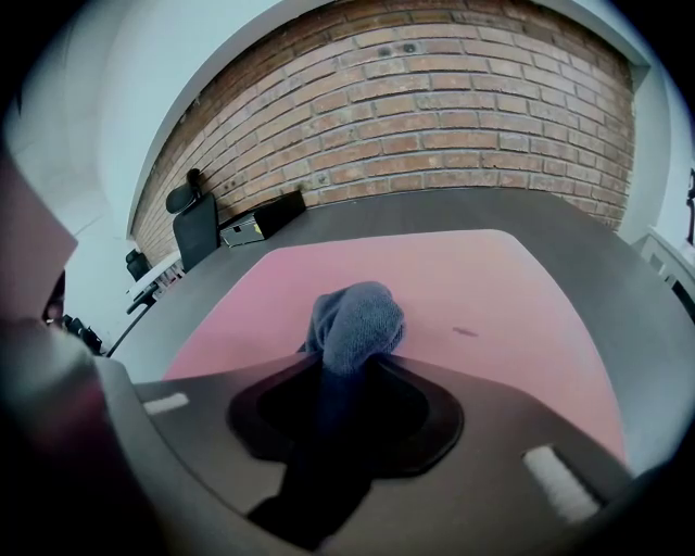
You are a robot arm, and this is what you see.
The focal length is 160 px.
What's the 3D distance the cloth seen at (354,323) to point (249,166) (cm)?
77.0

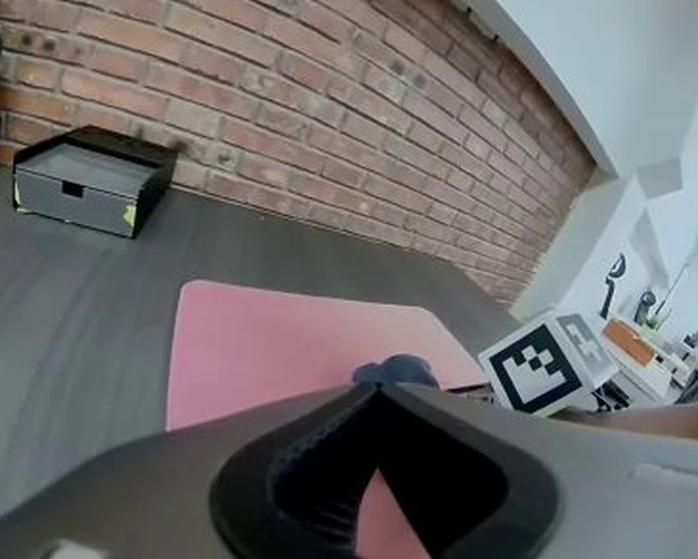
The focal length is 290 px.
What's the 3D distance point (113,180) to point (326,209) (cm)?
47.8

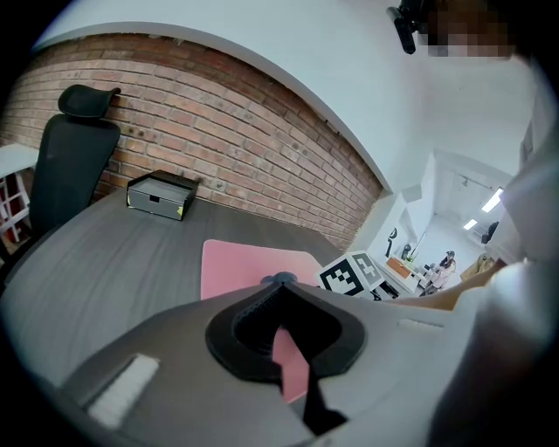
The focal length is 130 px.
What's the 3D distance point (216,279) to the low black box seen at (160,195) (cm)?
30.9

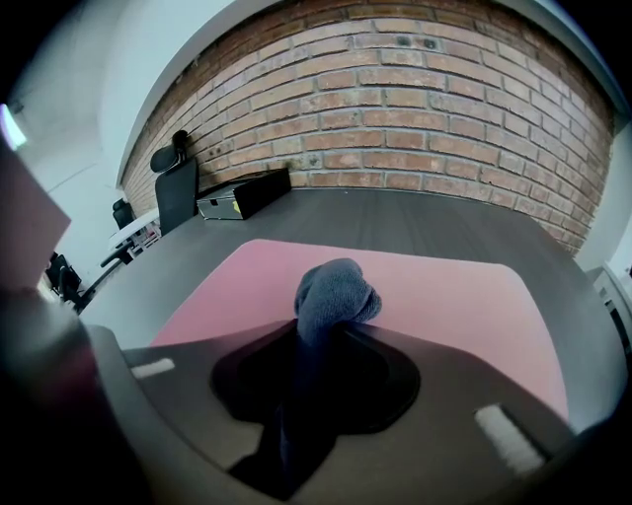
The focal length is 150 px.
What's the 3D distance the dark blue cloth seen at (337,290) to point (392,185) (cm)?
43.6

